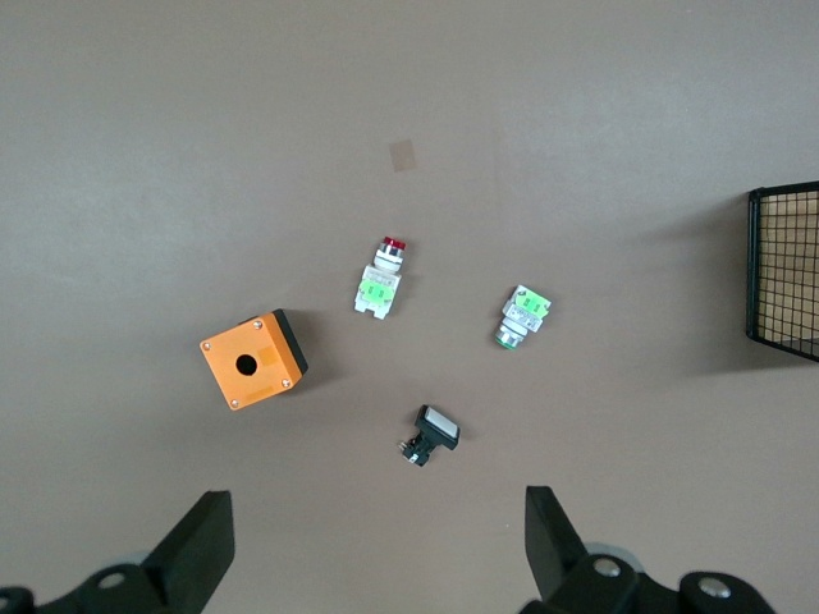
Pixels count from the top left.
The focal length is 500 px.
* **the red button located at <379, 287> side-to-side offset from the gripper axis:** 2.5 cm to the left
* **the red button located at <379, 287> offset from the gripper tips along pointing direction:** 35.0 cm
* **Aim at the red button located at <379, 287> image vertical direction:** Up
